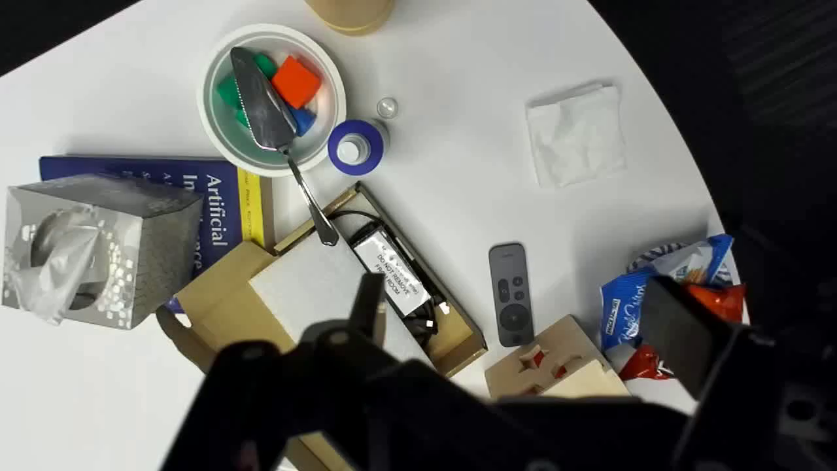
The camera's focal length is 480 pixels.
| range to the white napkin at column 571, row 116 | 56.1cm |
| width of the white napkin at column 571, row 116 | 10.7cm |
